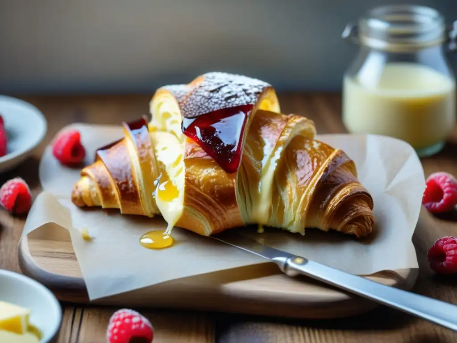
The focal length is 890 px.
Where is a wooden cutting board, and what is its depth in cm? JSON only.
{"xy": [197, 293], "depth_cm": 42.1}
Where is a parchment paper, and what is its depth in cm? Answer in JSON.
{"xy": [212, 255], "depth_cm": 44.6}
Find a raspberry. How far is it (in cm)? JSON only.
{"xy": [69, 148], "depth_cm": 52.9}
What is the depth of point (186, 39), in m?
0.643
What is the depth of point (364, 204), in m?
0.460
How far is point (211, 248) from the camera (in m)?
0.453
